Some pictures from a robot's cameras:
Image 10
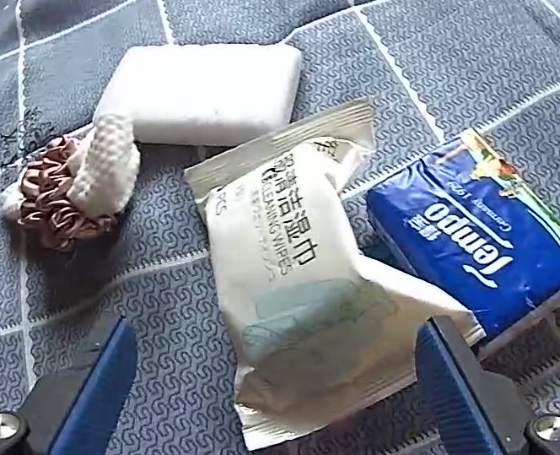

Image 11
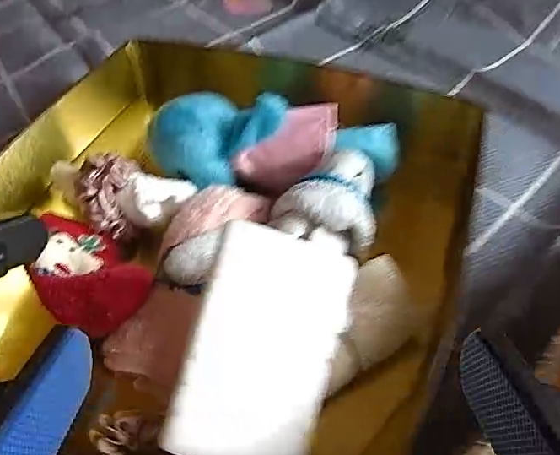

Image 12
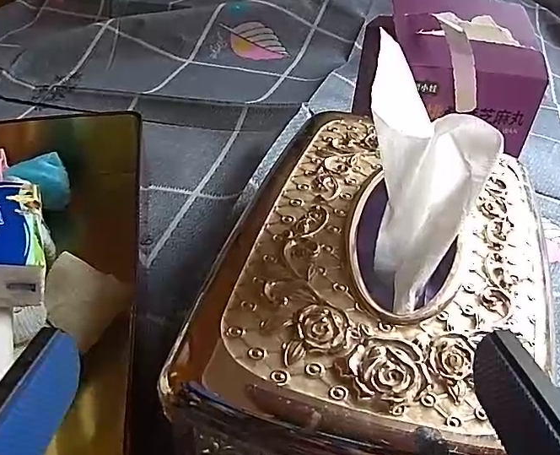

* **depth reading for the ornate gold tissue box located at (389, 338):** 14.4 centimetres
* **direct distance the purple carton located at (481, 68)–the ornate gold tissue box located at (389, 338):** 18.2 centimetres
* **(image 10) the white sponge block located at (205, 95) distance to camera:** 23.8 centimetres
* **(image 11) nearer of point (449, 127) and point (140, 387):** point (140, 387)
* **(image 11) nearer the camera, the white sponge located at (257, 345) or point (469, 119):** the white sponge located at (257, 345)
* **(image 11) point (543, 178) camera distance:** 32.3 centimetres
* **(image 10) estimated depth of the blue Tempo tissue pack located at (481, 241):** 16.7 centimetres
